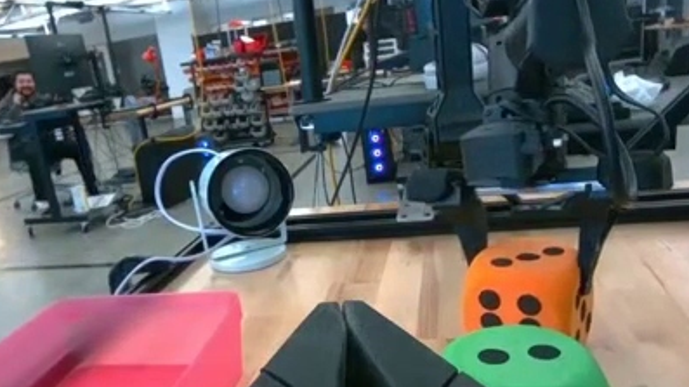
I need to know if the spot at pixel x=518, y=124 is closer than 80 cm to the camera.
Yes.
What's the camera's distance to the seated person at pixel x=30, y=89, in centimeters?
Close to 439.4 cm.
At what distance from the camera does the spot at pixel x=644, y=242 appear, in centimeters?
I'd say 64.8 cm.
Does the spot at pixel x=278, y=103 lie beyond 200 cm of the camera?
Yes.
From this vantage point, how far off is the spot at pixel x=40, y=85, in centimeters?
Close to 427.7 cm.
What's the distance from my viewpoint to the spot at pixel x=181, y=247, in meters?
0.817 m from the camera.
